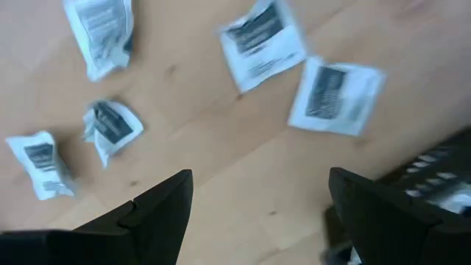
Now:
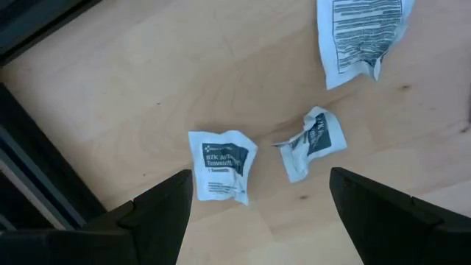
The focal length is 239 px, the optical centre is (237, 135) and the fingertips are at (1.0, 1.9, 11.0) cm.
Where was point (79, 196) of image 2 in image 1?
out of view
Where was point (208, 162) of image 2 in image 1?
[36, 163]
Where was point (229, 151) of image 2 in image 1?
[47, 150]
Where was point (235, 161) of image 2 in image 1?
[52, 159]
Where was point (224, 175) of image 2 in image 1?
[52, 173]
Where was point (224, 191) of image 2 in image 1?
[54, 187]
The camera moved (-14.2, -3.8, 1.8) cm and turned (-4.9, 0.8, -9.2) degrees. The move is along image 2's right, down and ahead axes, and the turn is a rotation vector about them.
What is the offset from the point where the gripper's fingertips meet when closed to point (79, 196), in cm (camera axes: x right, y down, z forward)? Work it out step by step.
Same point in image 1: out of view, so can't triangulate
Depth by eye: about 17.5 cm
Right of the camera = (x - centre x) * depth / focal length = (79 - 237) * 17.5 / 239 = -11.6 cm
Down from the camera = (y - centre y) * depth / focal length = (196 - 135) * 17.5 / 239 = 4.5 cm
Offset = (right, down, depth) - fingertips = (-11.6, 4.5, 17.5) - (1.0, 1.9, 11.0) = (-12.6, 2.6, 6.5) cm
Between the fingers? no
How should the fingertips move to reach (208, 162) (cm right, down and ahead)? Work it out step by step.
Same point in image 1: (36, 163)
Lens distortion: small
With the camera's turn undone = (36, 163) rotated by (4.9, -0.8, 9.2) degrees = (30, 110)
Shift in x = 30 - 208 = -178 px
Pixels from centre = 30 - 237 = -207 px
Depth = (focal length * move right - pixels from centre * move ahead) / shift = (239 * (-14.2) - (-207) * 1.8) / (-178) = (-3393.8 - (-372.6)) / (-178) = -3021.2 / (-178) = 17.0 cm
Right of the camera = (x - centre x) * depth / focal length = (208 - 237) * 17.0 / 239 = -2.1 cm
Down from the camera = (y - centre y) * depth / focal length = (162 - 135) * 17.0 / 239 = 1.9 cm
Offset = (right, down, depth) - fingertips = (-2.1, 1.9, 17.0) - (1.0, 1.9, 11.0) = (-3.1, 0.0, 6.0) cm
Between the fingers? no
